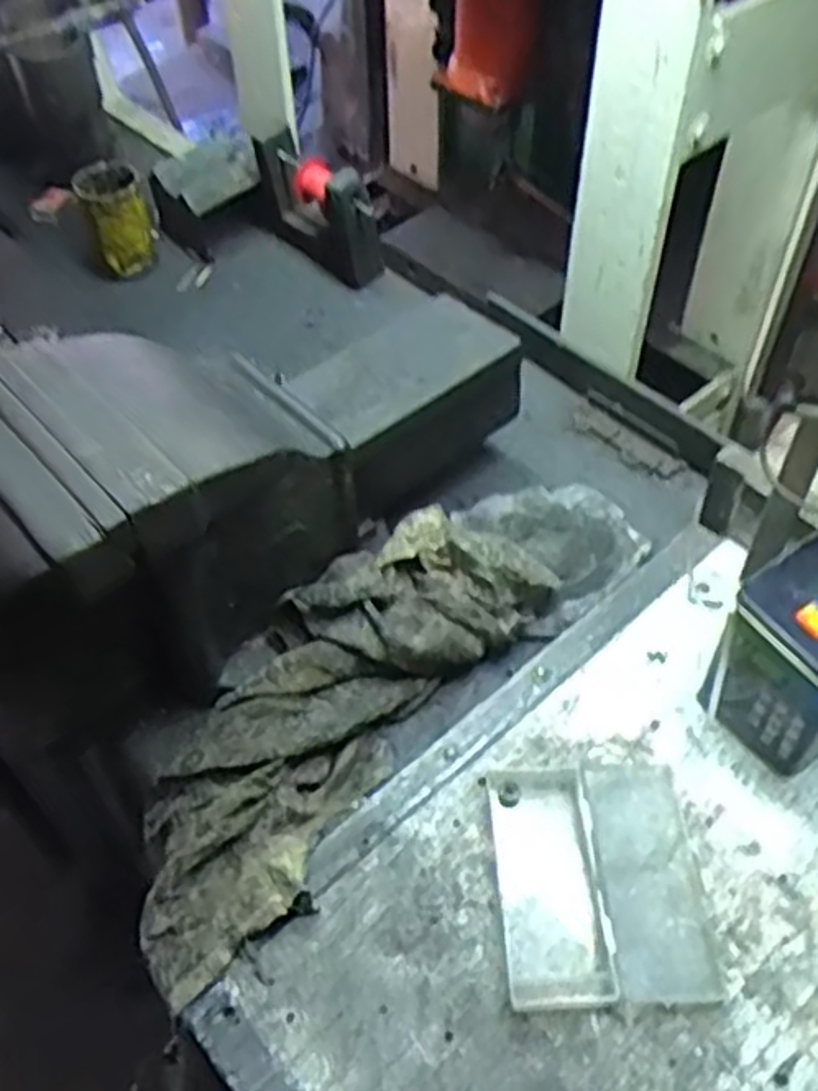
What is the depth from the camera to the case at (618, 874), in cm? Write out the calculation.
Edge pixels: (600, 763), (600, 1008)
True size across the view ≈ 16.7 cm
Size in the image = 1008 - 763 = 245 px
Focal length ≈ 950 px
Depth = focal length * true size / size in the image = 950 * 16.7 / 245 = 64.8 cm
